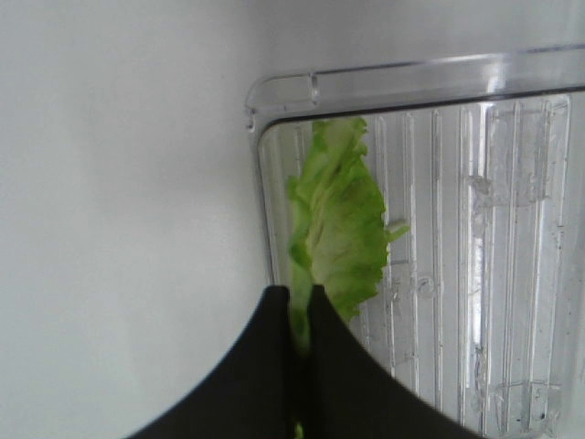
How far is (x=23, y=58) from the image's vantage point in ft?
0.546

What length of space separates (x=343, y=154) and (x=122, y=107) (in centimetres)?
8.7

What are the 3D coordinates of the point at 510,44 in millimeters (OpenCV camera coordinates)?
(85, -60, 175)

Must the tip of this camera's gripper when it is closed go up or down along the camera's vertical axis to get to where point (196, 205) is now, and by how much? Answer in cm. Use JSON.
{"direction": "up", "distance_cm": 2.9}

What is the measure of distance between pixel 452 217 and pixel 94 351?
0.545 feet

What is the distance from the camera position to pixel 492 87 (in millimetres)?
179

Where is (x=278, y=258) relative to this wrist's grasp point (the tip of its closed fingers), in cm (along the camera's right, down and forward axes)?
(-0.5, -0.6, 7.3)

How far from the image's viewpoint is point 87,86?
0.170m

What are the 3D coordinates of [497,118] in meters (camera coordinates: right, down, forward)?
(0.083, -0.032, 0.182)

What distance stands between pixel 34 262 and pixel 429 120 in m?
0.171

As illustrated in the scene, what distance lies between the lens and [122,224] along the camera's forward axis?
0.186m

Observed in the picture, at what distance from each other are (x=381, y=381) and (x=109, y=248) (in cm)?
14.5

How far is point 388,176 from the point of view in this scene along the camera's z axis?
18.7 centimetres

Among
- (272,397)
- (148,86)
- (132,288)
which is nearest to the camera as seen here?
(272,397)

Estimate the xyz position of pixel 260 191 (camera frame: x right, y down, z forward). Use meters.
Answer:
(-0.012, -0.003, 0.185)

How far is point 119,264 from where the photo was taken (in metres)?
0.190

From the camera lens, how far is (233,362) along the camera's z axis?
3.18 inches

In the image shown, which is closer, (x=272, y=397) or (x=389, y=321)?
(x=272, y=397)

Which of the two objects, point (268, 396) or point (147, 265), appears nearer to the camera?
point (268, 396)

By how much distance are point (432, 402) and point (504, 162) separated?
11.8 centimetres

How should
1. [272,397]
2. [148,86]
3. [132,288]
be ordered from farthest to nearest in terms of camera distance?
[132,288]
[148,86]
[272,397]

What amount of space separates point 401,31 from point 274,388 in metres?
0.143

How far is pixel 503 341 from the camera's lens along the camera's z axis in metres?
0.210

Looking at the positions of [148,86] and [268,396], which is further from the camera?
[148,86]

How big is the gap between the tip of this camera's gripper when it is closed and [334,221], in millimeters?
68

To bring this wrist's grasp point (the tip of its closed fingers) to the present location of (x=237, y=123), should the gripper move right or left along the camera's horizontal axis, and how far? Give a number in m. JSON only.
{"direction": "left", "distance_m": 0.021}

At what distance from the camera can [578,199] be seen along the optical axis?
191 mm
